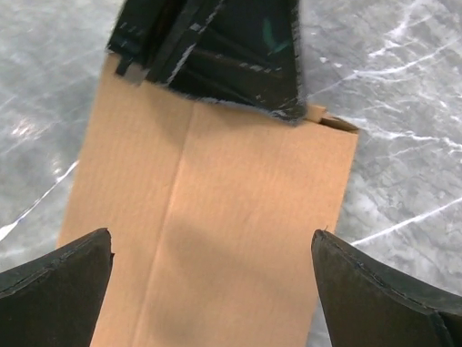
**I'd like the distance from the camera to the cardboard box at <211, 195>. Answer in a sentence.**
The cardboard box at <211, 195> has a depth from the camera of 192 mm.

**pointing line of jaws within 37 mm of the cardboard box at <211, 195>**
yes

